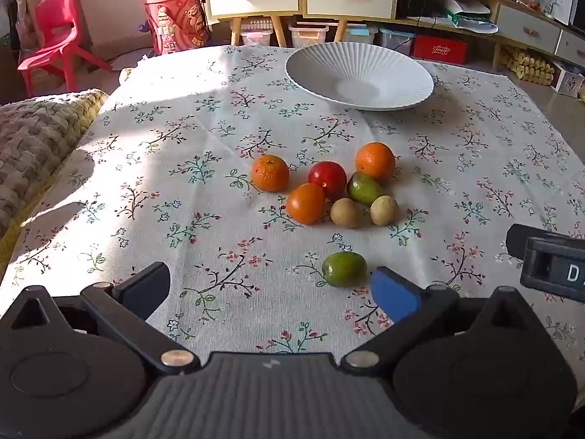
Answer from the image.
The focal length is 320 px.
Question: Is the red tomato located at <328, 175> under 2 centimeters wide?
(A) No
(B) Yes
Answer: A

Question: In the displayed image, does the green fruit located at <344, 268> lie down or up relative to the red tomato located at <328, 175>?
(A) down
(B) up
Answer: A

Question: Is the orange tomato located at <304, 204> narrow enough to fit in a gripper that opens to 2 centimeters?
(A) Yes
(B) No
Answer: B

